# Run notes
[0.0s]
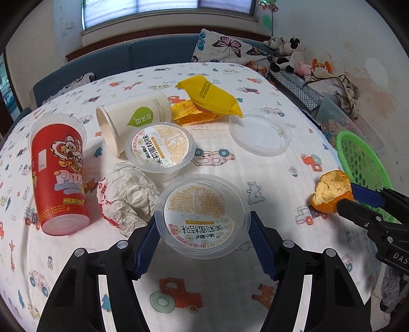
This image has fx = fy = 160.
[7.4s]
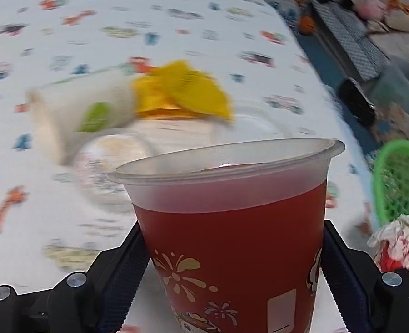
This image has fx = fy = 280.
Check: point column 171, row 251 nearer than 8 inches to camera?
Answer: yes
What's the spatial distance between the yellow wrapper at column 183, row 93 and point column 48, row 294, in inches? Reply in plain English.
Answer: It's about 7.8 inches.
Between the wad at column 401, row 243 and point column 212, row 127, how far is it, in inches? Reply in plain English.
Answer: Close to 8.4 inches.
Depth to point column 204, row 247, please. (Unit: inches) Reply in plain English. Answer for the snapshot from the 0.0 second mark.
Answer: It's 3.9 inches away.
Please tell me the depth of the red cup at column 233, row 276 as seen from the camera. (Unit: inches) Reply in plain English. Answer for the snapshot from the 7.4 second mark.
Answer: About 3.2 inches.
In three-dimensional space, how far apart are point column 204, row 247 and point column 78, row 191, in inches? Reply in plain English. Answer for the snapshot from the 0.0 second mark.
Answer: Looks like 4.8 inches.
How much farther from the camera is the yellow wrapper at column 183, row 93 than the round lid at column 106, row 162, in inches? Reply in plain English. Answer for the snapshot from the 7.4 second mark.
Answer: Roughly 1.4 inches farther from the camera.
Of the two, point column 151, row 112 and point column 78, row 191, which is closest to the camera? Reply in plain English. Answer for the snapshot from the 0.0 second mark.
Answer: Point column 78, row 191.
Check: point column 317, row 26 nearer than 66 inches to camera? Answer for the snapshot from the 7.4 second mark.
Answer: yes
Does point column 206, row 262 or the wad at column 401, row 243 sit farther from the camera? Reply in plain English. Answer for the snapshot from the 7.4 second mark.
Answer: The wad at column 401, row 243 is deeper.
